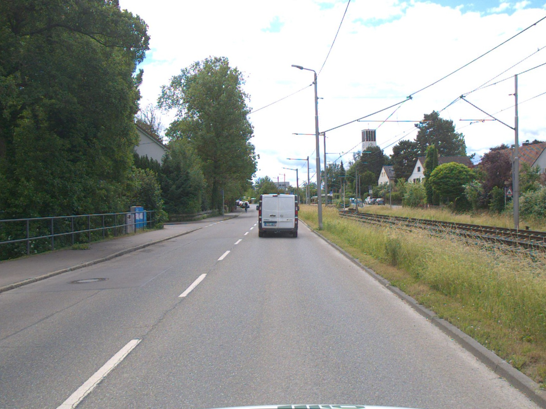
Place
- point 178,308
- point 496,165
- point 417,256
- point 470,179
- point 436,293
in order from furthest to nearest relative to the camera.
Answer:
point 470,179 > point 496,165 > point 417,256 > point 436,293 > point 178,308

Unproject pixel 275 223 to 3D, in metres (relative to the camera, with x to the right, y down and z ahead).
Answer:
(0.14, 0.79, 24.54)

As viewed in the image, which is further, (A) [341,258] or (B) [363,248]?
(B) [363,248]

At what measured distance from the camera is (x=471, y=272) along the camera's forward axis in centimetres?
846

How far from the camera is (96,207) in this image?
26.4m

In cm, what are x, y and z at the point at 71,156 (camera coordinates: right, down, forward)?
(-785, -180, 2179)

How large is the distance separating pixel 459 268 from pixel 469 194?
170 feet

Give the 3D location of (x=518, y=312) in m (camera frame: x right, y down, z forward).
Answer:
(3.03, 1.27, 6.72)

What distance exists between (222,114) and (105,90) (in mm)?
49170

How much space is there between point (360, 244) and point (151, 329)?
1199cm

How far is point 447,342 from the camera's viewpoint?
617cm

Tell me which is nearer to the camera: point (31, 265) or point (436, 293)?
point (436, 293)

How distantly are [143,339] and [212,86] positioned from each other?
6468cm

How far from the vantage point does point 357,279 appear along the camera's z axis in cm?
1135

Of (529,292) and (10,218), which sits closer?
(529,292)

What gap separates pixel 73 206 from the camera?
22.9 m

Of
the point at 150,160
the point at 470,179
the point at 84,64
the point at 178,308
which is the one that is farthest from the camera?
the point at 470,179

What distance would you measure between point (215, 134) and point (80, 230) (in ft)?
152

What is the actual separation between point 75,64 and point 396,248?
1280 cm

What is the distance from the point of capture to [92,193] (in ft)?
84.5

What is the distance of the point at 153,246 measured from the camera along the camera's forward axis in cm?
2231

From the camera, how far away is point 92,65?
1892 cm

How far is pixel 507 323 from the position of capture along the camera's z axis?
6.49m
